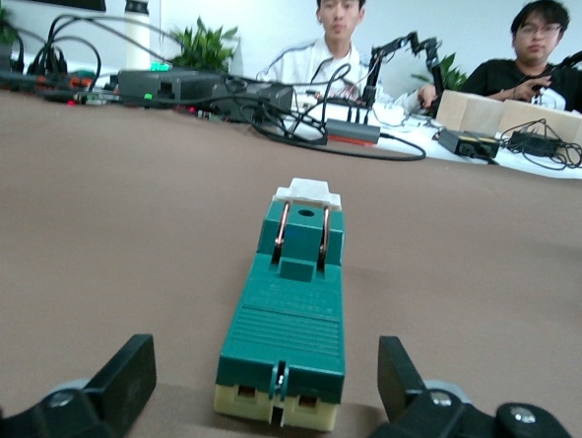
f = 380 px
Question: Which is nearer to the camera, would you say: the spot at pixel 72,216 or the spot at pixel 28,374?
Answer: The spot at pixel 28,374.

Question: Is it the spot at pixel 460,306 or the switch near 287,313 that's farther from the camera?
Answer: The spot at pixel 460,306.

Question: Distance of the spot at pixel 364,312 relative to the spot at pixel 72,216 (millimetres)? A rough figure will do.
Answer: Roughly 208 mm.

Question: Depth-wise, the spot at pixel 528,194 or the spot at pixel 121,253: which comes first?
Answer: The spot at pixel 121,253.

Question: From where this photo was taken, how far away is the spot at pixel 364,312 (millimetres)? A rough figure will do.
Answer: Roughly 209 mm.

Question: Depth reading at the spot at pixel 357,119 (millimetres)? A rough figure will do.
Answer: Roughly 670 mm.

